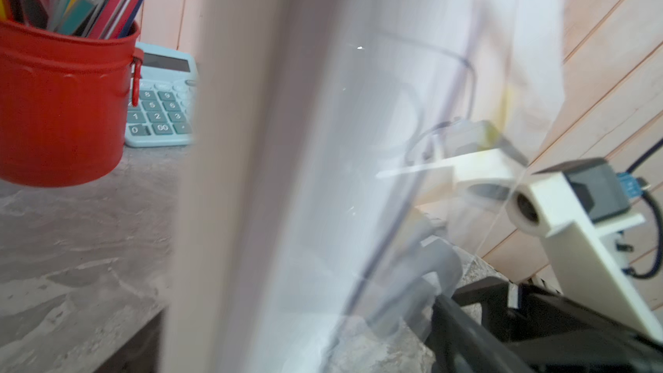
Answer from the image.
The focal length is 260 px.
Expressed in the hand's own frame, the displacement to the red pencil cup @ (46, 85) is 0.154 m to the left, 0.056 m up and 0.093 m forward.
